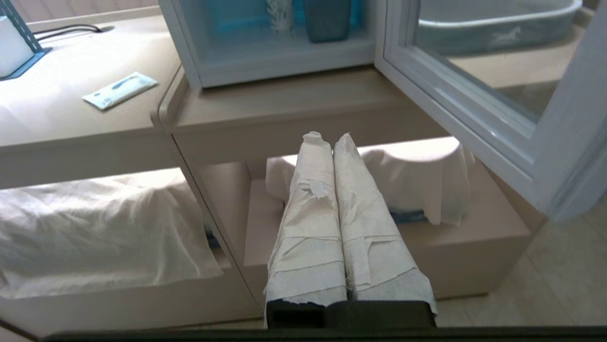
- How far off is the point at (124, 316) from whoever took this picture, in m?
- 1.029 m
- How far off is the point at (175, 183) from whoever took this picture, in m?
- 0.818 m
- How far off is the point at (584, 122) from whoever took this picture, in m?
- 0.235 m
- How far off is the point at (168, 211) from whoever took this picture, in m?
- 0.822 m
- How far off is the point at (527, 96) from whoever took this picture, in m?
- 0.313 m
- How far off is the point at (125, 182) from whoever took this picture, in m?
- 0.873 m
